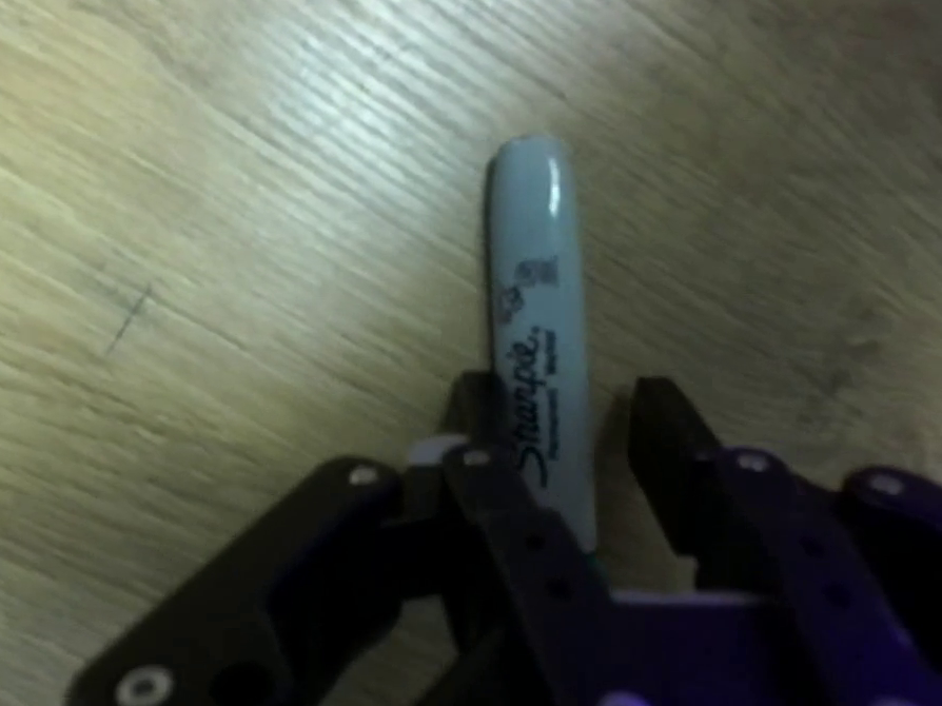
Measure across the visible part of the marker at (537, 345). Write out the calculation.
True span ~ 2.0 cm
Endpoints: (488, 349), (585, 343)
Apparent span = sqrt((585 - 488)**2 + (349 - 343)**2) = 97 px
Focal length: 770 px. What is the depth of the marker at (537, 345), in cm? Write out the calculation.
Distance from the camera = focal length * true span / apparent span = 770 * 2.0 / 97 = 15.9 cm
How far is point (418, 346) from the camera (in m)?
0.173
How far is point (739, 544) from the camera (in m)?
0.109
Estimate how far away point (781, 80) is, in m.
0.178
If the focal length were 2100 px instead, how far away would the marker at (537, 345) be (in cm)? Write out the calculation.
Distance from the camera = focal length * true span / apparent span = 2100 * 2.0 / 97 = 43.3 cm
